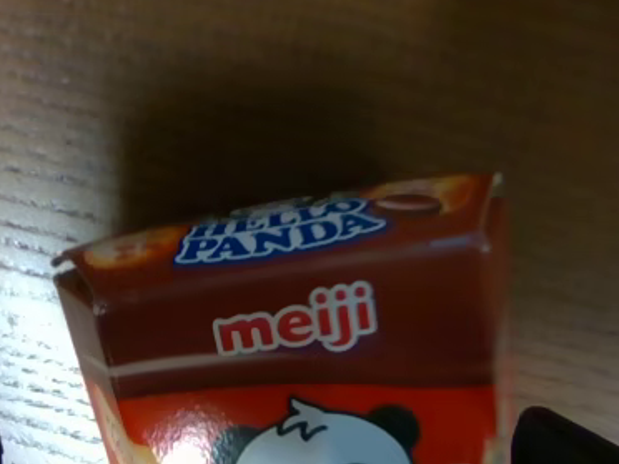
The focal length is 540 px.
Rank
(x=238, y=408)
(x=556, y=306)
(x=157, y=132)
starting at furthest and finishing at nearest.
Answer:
1. (x=556, y=306)
2. (x=157, y=132)
3. (x=238, y=408)

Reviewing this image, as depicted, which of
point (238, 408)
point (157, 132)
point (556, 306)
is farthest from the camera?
point (556, 306)

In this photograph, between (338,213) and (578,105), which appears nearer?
(338,213)

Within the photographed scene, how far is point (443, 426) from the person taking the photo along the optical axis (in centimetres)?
8.7

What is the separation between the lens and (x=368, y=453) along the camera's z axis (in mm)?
86

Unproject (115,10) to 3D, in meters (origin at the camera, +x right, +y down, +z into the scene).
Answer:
(-0.038, -0.044, 0.105)

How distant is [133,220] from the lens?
0.375 ft

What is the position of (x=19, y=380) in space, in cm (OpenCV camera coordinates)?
(-6.8, 3.5, 11.9)

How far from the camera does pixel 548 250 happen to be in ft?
0.427

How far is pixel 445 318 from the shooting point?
83 mm

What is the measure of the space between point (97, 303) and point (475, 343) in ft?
0.191

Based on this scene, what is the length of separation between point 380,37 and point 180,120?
0.044m

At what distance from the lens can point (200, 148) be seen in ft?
0.371

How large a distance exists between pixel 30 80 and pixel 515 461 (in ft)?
0.384

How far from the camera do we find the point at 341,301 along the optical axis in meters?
0.081

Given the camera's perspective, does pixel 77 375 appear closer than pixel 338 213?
No

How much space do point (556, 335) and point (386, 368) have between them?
0.231 feet

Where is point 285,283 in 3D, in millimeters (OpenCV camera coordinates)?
(-4, 8, 80)

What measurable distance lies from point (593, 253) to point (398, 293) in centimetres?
7.3

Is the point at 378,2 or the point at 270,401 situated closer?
the point at 270,401

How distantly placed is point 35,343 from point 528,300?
11.5cm

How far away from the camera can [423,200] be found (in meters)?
0.089

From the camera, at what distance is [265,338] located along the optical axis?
0.081 m
